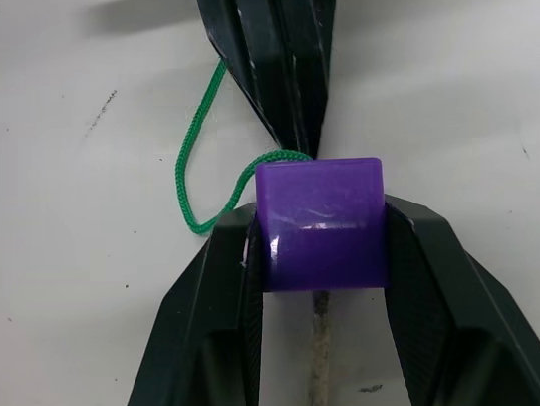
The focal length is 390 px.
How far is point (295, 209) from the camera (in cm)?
8.4
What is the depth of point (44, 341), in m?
0.101
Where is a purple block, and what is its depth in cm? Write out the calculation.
Position in the image: (321, 219)
Edge pixels: (318, 160), (325, 290)
Span in the image = √((325 - 318)² + (290 - 160)²) = 130 px
True span ≈ 2.8 cm
Distance = focal length × true span / span in the image = 390 × 2.8 / 130 = 8.4 cm
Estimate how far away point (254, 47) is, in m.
0.094
